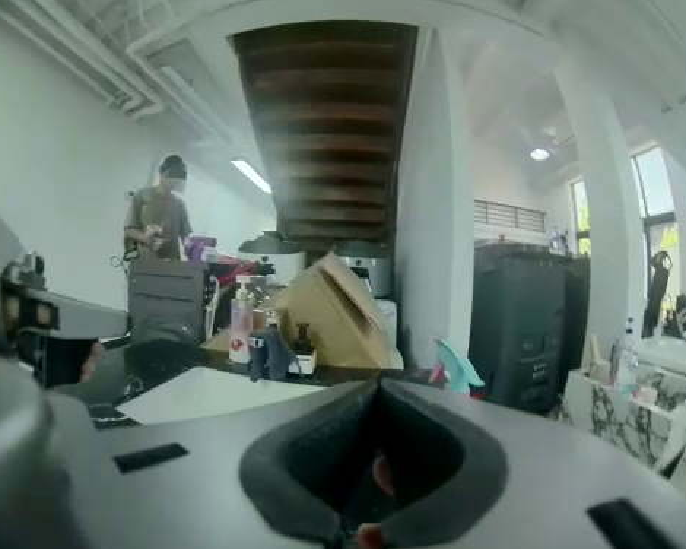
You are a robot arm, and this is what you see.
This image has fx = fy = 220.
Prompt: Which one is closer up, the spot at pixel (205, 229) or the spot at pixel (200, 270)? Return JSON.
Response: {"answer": "spot at pixel (200, 270)"}

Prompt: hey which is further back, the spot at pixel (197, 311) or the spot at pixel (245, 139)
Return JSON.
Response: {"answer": "spot at pixel (245, 139)"}

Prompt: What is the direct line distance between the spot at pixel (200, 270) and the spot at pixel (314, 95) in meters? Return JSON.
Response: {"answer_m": 1.5}

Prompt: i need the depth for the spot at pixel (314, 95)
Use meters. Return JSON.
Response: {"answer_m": 1.4}

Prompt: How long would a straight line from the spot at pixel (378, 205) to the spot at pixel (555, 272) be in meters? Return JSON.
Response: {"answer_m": 1.7}

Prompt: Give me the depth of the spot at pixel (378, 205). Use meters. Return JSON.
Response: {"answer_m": 2.2}

